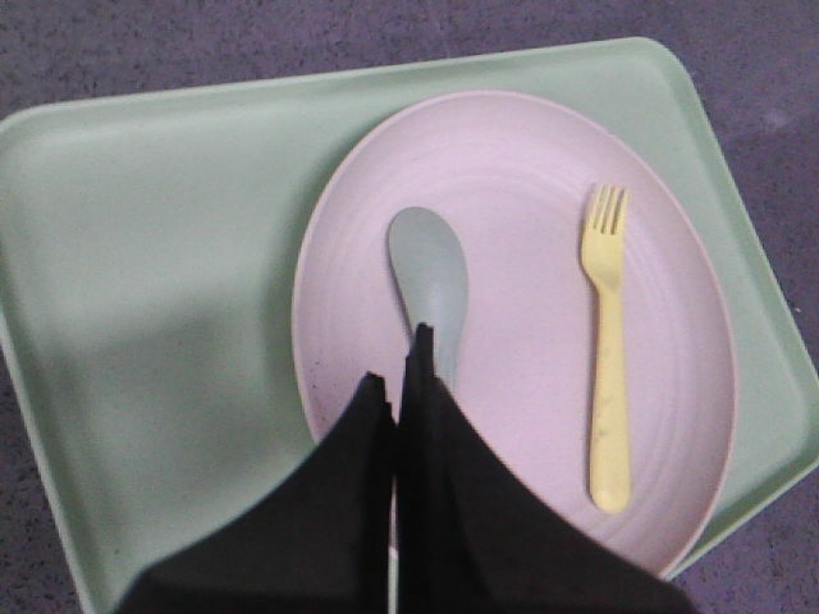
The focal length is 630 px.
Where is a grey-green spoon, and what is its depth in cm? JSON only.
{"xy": [428, 259], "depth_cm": 26.9}
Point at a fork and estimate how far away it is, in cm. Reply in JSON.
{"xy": [604, 229], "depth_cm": 33.0}
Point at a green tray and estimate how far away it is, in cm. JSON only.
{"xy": [155, 210], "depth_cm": 23.8}
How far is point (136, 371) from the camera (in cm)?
22.2
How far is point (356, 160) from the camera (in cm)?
24.9
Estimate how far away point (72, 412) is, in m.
0.210
